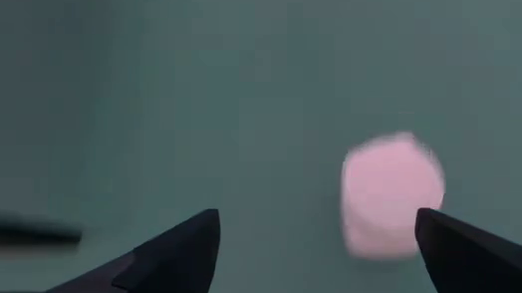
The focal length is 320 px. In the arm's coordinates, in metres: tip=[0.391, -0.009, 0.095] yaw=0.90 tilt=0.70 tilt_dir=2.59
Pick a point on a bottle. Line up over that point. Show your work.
Bottle: at (391, 207)
Spot straight below the gripper: (322, 252)
Offset right in the picture: about 0.027 m
Offset up in the picture: about 0.009 m
Picture right, in the arm's axes = (cos(yaw), sin(yaw)) = (cos(0.90), sin(0.90)) = (0.622, 0.783)
Picture up, in the arm's axes = (-sin(yaw), cos(yaw)) = (-0.783, 0.622)
Move = offset right * picture right + offset up * picture up = 0.027 * (0.622, 0.783) + 0.009 * (-0.783, 0.622) = (0.010, 0.027) m
Goal = tip + move = (0.391, -0.009) + (0.010, 0.027) = (0.401, 0.018) m
Length of the move = sqrt(0.010^2 + 0.027^2) = 0.029 m
Already lined up (within 0.02 m)? 0.029 >= 0.02, so no
